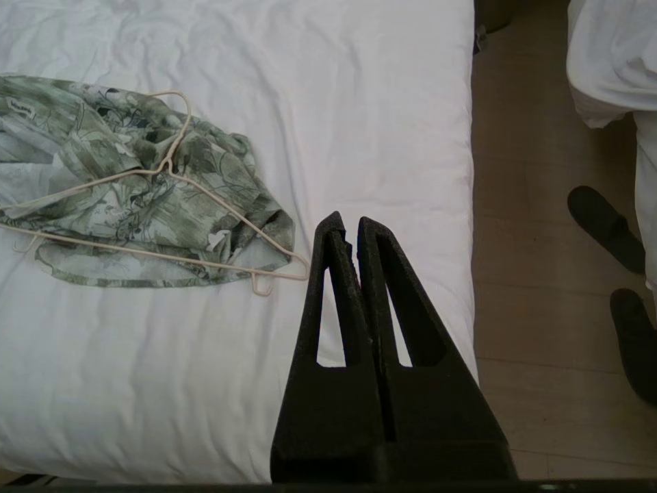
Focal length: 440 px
closer to viewer the surface at (204, 402) vs the surface at (588, 465):
surface at (204, 402)
depth of the surface at (240, 244) (centimeters):
55.4
proximity winner the surface at (133, 145) vs the surface at (122, 401):
surface at (122, 401)
